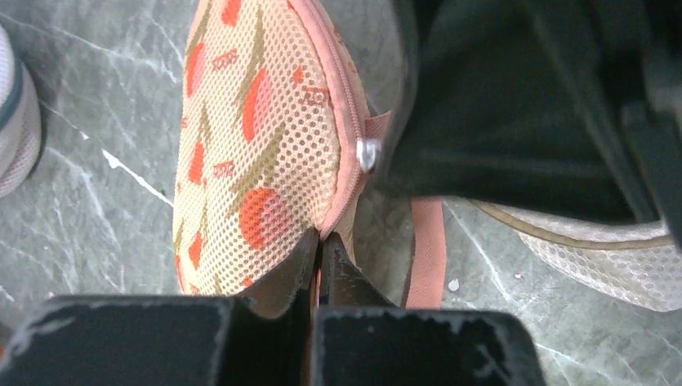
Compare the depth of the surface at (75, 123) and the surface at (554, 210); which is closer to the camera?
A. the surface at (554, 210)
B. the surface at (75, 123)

A

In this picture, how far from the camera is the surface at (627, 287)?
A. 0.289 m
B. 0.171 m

B

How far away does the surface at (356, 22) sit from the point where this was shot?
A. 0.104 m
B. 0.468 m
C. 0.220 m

C

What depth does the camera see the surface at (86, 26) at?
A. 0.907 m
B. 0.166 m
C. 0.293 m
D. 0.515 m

C

